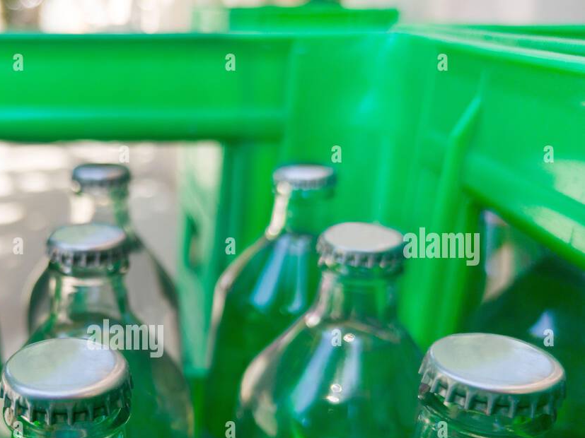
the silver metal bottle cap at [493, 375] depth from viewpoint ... 270 millimetres
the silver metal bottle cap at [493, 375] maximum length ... 34 millimetres
